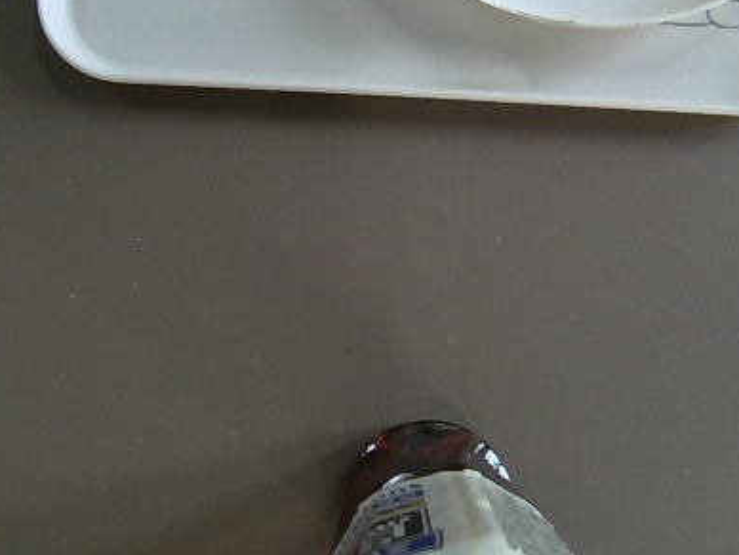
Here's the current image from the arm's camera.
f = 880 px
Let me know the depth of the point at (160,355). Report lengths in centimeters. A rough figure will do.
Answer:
around 34 cm
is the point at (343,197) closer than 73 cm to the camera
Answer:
yes
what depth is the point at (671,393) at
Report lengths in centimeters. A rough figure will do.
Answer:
around 34 cm
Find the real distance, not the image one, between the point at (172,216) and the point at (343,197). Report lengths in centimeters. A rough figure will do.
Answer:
around 7 cm
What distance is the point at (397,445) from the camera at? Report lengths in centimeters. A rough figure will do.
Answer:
around 32 cm
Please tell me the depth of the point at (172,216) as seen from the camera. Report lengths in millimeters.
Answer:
around 345 mm
